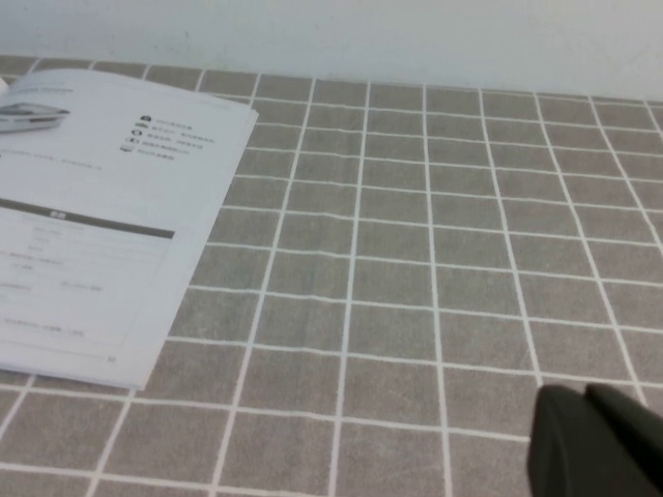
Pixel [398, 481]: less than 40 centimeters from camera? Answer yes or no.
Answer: yes
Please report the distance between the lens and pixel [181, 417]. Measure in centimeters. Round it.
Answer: 29 centimeters, roughly.
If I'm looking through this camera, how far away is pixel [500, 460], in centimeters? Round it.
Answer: Roughly 28 centimeters from the viewpoint.
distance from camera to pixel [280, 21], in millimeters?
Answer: Around 555 millimeters.
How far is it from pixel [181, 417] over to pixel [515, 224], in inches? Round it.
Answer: It's about 10 inches.
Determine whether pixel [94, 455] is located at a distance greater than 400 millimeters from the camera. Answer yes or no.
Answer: no
